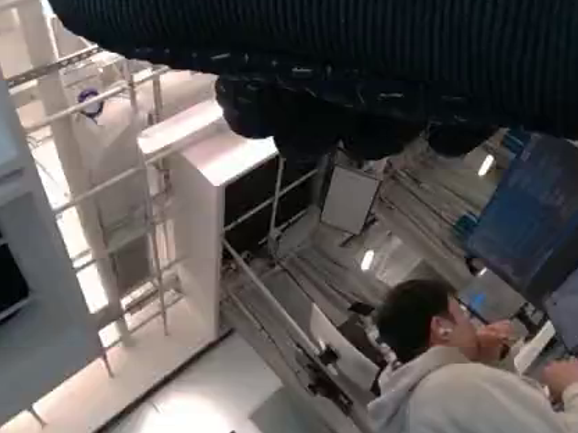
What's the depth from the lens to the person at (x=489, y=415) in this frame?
0.994 meters.
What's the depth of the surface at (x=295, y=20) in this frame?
0.069 meters.
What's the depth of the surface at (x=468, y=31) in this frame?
0.061 meters.
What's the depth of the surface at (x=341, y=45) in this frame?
0.069 meters.
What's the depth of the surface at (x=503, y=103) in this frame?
0.063 meters.
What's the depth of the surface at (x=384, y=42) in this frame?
0.066 meters.
